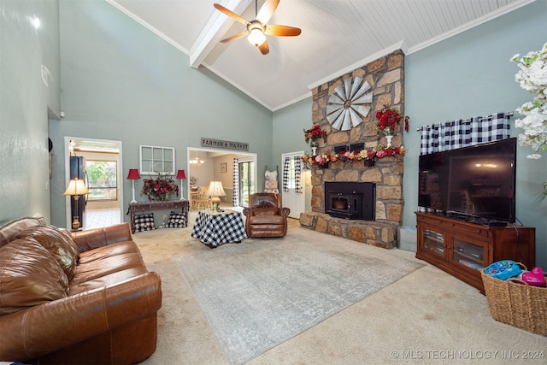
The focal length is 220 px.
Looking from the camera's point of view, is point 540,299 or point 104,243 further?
point 104,243

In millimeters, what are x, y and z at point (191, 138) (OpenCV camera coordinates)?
(-2180, -1152, 5836)

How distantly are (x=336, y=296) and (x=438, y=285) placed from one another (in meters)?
1.24

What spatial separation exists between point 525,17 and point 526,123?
2.21 meters

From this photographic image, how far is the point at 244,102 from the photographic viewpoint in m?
6.76

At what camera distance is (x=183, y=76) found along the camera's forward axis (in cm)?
564

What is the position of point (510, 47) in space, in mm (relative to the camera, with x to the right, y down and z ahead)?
(3059, -1742, 2848)

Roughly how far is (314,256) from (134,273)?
2401 mm

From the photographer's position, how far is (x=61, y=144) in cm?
432

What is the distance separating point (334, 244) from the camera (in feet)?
12.9

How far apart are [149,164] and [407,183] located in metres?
5.56

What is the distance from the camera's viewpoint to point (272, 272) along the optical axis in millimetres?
2783

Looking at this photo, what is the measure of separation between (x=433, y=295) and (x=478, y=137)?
228 cm

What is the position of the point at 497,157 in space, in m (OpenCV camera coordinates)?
(2.36, -0.26, 2.32)

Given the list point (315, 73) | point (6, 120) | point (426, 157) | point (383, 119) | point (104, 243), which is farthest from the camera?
point (315, 73)

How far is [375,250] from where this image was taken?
11.9 ft

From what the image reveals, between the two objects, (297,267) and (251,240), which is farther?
(251,240)

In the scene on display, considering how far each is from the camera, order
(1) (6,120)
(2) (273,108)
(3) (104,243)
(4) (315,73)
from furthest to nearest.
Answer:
1. (2) (273,108)
2. (4) (315,73)
3. (3) (104,243)
4. (1) (6,120)

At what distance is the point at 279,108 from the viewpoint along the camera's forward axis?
706 cm

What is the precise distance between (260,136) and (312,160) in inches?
97.4

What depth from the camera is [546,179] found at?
8.38 feet

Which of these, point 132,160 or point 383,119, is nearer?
point 383,119

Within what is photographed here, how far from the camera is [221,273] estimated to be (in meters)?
2.77
